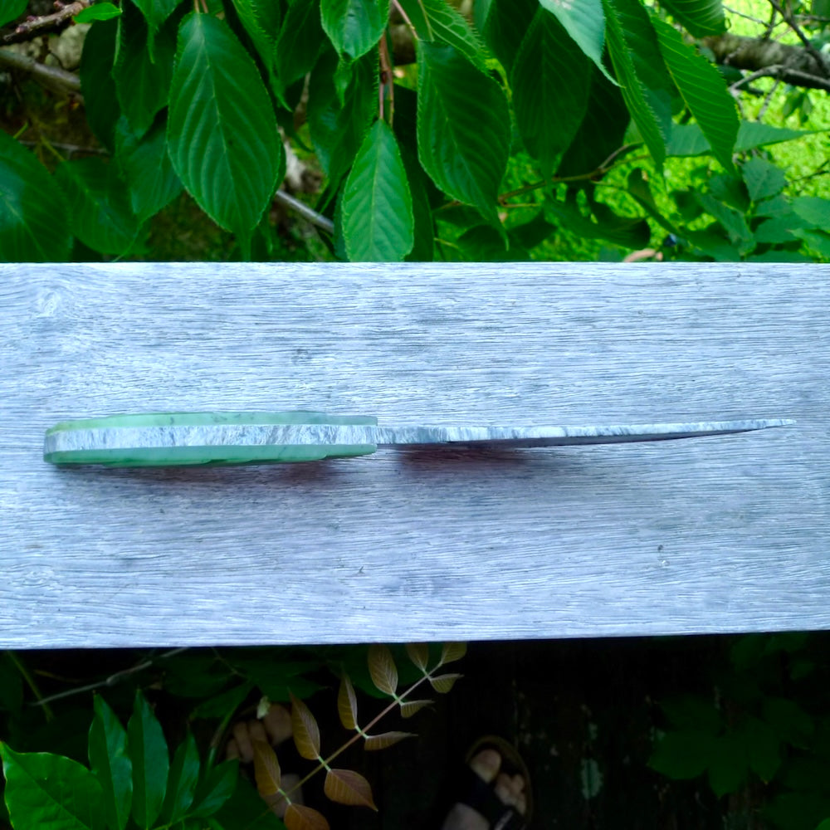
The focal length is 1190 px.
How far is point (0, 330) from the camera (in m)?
0.42
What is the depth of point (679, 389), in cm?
43.6
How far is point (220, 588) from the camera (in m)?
0.42
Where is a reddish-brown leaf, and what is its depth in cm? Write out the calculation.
Pixel: (305, 729)
Edge pixels: (292, 695), (313, 760)
Size in pixels = √((313 − 292)² + (760 − 695)²) = 68 px
Actual size ≈ 3.3 cm
Distance = focal length × actual size ÷ size in pixels = 1190 × 3.3 ÷ 68 = 57.8 cm
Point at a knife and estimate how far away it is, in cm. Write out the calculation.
Pixel: (322, 440)
Edge pixels: (43, 446), (793, 422)
Size in pixels = √((793 − 43)² + (446 − 422)²) = 750 px
Actual size ≈ 25.2 cm
Distance = focal length × actual size ÷ size in pixels = 1190 × 25.2 ÷ 750 = 40.0 cm
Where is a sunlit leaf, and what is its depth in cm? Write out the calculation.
Pixel: (222, 125)
Edge pixels: (199, 14), (244, 238)
Size in pixels = √((244 − 199)² + (238 − 14)²) = 228 px
Actual size ≈ 9.5 cm
Distance = focal length × actual size ÷ size in pixels = 1190 × 9.5 ÷ 228 = 49.6 cm
